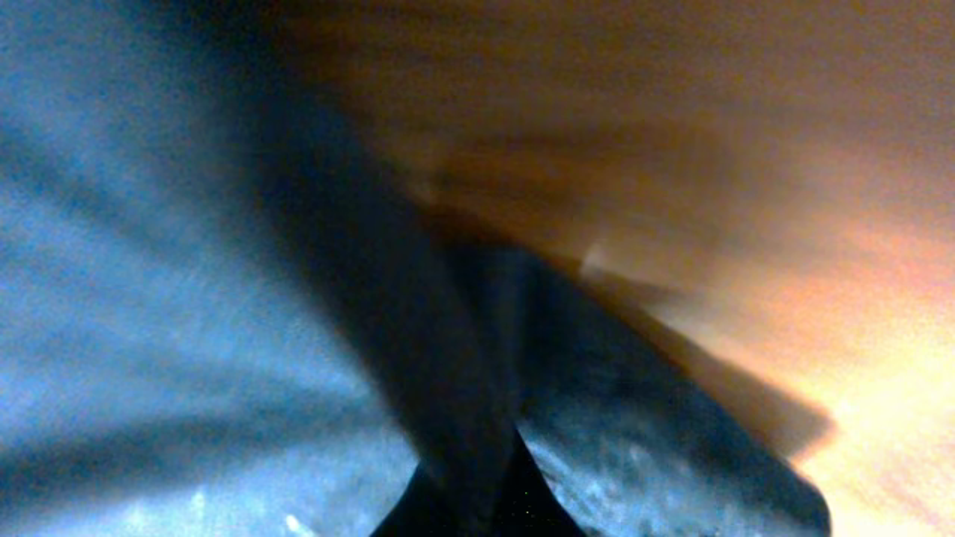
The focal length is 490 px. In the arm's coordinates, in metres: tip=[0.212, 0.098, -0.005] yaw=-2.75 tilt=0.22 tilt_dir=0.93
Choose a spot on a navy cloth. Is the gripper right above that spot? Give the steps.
Navy cloth: at (478, 446)
Spot straight below the gripper: (482, 402)
Gap right in the picture ≈ 0.003 m
Gap up in the picture ≈ 0.015 m (measured in the arm's xy plane; from this camera angle, the point appears below the landing spot)
Picture right, in the arm's axes = (cos(yaw), sin(yaw)) = (cos(-2.75), sin(-2.75)) = (-0.924, -0.382)
Picture up, in the arm's axes = (-sin(yaw), cos(yaw)) = (0.382, -0.924)
Move = gap right × picture right + gap up × picture up = 0.003 × (-0.924, -0.382) + 0.015 × (0.382, -0.924) = (0.003, -0.015) m
New position = tip + move = (0.212, 0.098) + (0.003, -0.015) = (0.215, 0.083) m
Distance to move = √(0.003² + (-0.015)²) = 0.015 m
Lined up (within 0.02 m)? 0.015 < 0.02, so yes
